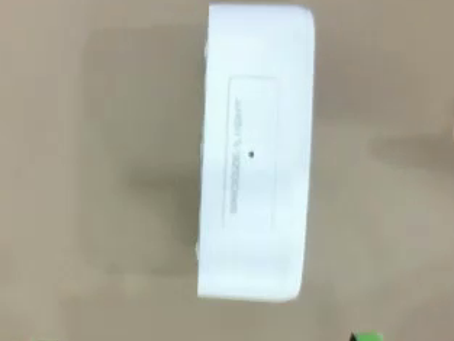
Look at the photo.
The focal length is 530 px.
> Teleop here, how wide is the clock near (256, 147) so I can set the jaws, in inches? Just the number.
1.8
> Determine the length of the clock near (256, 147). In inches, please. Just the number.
5.2
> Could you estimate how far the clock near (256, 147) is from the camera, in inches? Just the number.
8.7
